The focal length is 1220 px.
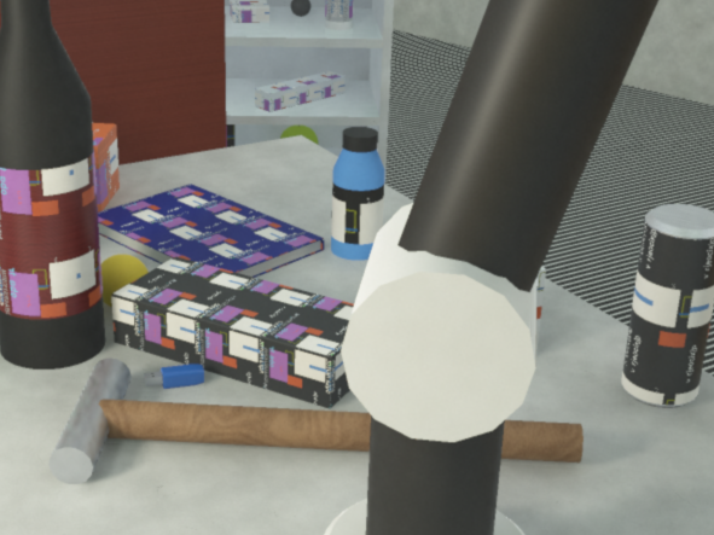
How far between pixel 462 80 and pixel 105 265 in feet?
1.570

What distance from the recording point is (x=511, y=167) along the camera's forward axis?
512 millimetres

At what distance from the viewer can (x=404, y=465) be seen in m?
0.585

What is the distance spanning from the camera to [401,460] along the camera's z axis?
58.5 centimetres

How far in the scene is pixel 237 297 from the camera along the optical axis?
885 mm

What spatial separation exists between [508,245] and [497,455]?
0.123 meters

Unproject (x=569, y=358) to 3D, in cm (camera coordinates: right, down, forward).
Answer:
(15.8, 6.7, 90.4)

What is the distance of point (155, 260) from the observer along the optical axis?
1.034m

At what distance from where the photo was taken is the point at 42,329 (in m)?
0.849

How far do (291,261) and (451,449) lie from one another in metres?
0.485

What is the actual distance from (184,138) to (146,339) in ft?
2.185

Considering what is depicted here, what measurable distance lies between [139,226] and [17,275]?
24.5 cm

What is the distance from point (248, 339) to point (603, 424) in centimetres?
24.8

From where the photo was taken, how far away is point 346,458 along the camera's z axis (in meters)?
0.774

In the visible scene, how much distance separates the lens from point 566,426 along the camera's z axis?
76.9 centimetres

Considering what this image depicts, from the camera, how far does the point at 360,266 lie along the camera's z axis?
1040 millimetres

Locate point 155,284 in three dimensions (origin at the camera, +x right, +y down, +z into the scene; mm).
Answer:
(-149, 13, 901)

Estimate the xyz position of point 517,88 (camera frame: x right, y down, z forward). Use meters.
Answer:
(0.066, -0.073, 0.500)
